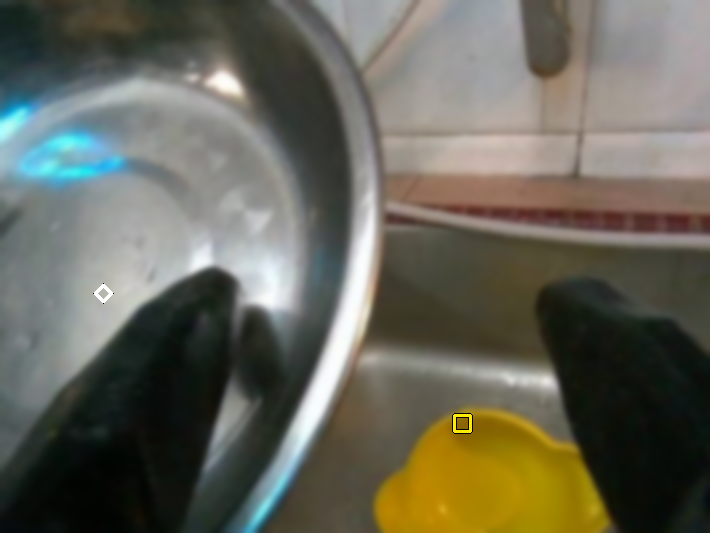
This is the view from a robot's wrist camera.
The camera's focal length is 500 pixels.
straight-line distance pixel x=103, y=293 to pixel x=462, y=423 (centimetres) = 25.5
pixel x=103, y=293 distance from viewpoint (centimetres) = 12.6
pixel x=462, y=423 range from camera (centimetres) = 32.2
